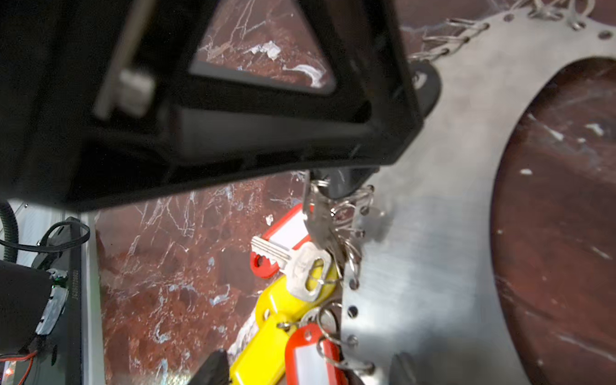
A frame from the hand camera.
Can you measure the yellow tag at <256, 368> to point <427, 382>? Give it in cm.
Somewhere around 8.8 cm.
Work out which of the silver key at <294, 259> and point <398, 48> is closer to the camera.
Pretty sure it's point <398, 48>.
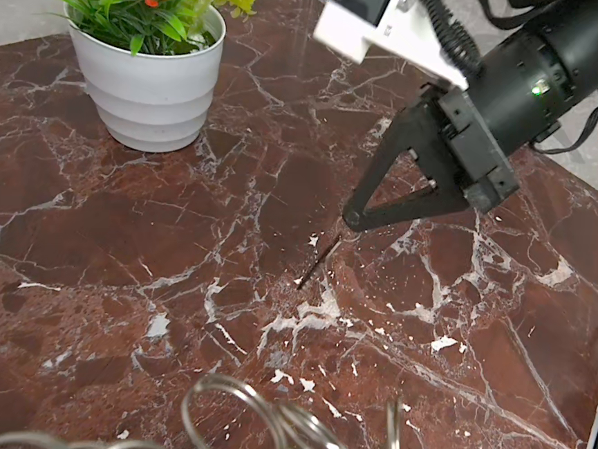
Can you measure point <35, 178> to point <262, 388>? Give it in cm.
Somewhere around 27.3 cm.
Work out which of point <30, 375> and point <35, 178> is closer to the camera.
Pretty sure it's point <30, 375>.
